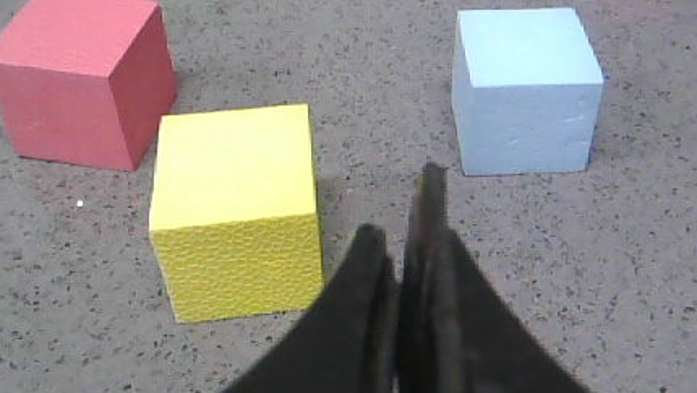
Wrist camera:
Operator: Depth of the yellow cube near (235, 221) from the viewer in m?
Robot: 0.290
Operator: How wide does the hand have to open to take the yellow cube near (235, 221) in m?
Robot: 0.060
